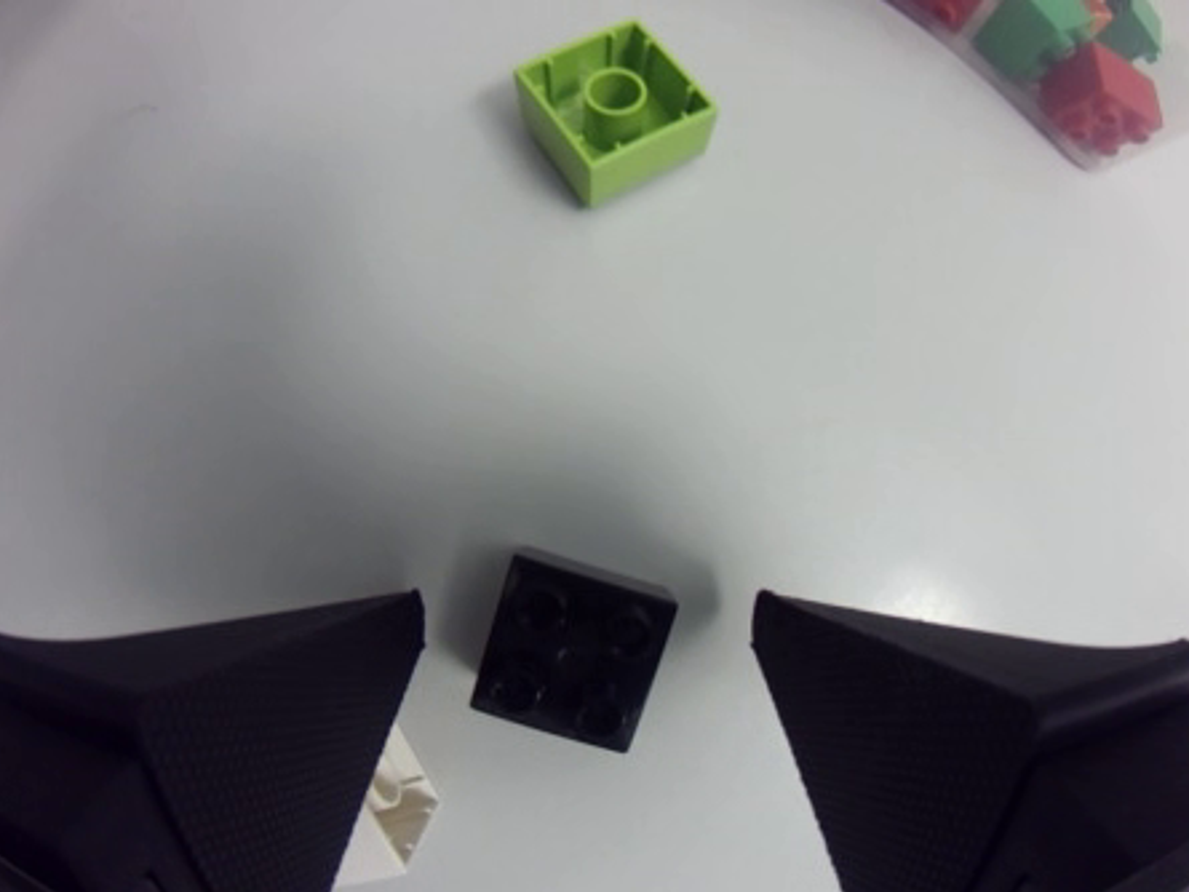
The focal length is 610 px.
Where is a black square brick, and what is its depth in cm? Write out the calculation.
Position in the image: (570, 660)
Opposite edges: (492, 627), (653, 675)
Apparent size = √((653 - 492)² + (675 - 627)²) = 168 px
Actual size ≈ 3.1 cm
Distance from the camera = focal length × actual size / apparent size = 610 × 3.1 / 168 = 11.3 cm
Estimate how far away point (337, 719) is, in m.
0.075
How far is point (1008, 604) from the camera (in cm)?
12.5
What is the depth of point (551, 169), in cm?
13.2
